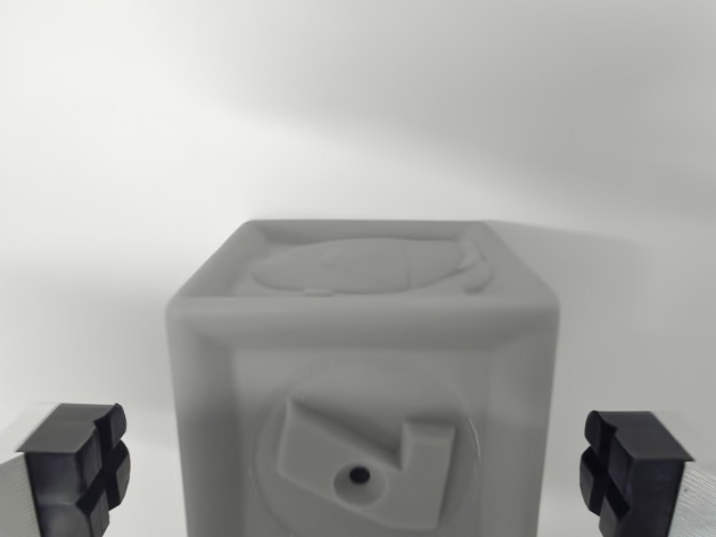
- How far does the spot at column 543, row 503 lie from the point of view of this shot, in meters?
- Approximately 0.146 m.
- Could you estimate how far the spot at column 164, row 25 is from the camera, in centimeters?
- Approximately 11.7 cm.
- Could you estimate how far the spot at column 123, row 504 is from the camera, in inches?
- Approximately 5.9 in.
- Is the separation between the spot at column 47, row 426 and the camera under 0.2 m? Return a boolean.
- True
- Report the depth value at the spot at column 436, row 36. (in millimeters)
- Approximately 116 mm.
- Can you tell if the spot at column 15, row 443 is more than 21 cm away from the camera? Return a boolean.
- False
